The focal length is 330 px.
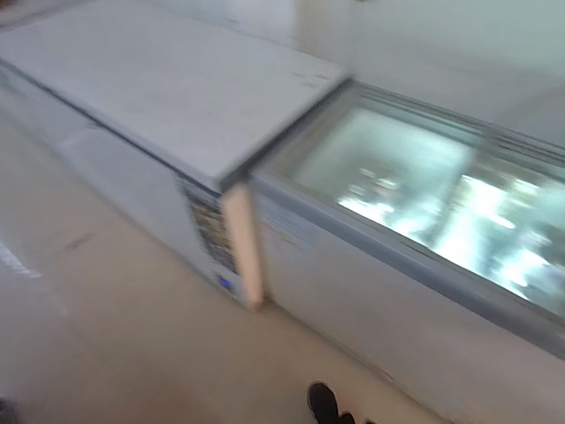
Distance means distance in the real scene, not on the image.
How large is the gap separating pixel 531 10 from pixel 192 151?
3.834ft

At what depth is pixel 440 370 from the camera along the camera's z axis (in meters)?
1.209

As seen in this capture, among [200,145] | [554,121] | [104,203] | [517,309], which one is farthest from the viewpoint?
[104,203]

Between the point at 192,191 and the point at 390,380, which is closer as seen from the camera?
the point at 192,191

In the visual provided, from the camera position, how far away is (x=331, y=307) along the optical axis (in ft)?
4.569

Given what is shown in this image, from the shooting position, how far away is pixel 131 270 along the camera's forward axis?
1953 millimetres

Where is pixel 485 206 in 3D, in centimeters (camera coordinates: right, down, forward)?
(56.5, -1.7, 92.3)

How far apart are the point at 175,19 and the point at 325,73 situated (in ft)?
3.058

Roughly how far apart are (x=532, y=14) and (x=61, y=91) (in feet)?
5.382

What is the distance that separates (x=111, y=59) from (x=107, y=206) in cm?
95.9

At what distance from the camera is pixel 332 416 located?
1209 mm

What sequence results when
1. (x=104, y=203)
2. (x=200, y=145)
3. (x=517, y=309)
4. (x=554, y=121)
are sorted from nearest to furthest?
(x=517, y=309) → (x=200, y=145) → (x=554, y=121) → (x=104, y=203)

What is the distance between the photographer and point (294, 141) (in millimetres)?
1011

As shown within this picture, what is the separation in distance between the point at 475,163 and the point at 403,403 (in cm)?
93.8

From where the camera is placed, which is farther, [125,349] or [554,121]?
[125,349]

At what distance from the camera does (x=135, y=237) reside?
6.538ft

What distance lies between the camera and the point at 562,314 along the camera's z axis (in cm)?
69.0

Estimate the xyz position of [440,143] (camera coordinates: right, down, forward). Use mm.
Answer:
(488, -213, 1018)

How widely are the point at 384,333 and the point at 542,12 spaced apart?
121.7cm

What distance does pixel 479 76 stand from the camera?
49.48 inches

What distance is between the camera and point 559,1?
3.200 feet

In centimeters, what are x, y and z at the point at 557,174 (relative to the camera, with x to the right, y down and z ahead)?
(78.2, -10.8, 93.8)
